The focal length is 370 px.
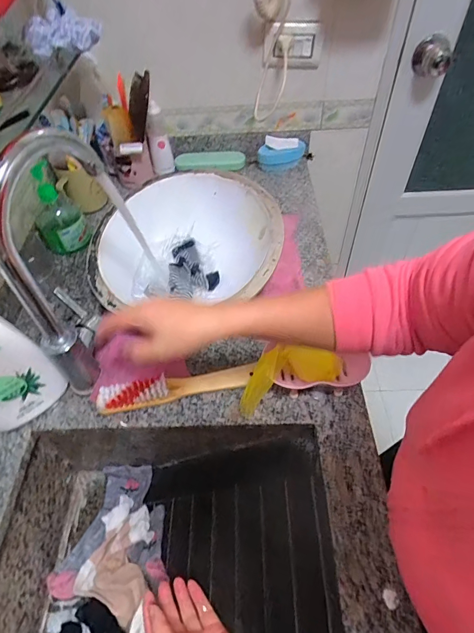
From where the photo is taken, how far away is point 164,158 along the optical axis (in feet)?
2.880

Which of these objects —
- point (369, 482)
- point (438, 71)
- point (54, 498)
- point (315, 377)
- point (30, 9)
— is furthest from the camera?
point (438, 71)

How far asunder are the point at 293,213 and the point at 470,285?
567mm

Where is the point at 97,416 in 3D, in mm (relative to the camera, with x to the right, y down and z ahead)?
(-200, 143, 536)

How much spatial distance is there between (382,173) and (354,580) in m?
0.989

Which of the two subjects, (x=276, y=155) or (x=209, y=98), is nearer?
(x=276, y=155)

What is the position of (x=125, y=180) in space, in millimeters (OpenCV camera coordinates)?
(-259, -314, 868)

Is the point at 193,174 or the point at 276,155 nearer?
the point at 193,174

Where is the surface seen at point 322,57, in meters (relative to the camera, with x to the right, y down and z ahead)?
(0.177, -0.532, 0.771)

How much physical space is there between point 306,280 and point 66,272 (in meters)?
0.458

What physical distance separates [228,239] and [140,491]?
1.661 feet

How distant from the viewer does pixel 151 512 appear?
0.609 metres

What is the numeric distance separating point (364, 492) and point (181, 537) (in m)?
0.280

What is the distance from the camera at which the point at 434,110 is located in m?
0.892

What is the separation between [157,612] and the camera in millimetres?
397

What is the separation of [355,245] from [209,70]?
0.665 metres

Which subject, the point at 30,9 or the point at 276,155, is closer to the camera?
the point at 30,9

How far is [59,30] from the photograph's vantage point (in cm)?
59.4

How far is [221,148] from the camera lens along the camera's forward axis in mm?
926

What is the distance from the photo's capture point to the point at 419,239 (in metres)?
1.201

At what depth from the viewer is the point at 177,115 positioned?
0.863 metres

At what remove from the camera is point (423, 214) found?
112.1cm

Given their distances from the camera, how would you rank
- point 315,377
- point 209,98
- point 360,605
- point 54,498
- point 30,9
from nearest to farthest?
point 360,605, point 315,377, point 54,498, point 30,9, point 209,98
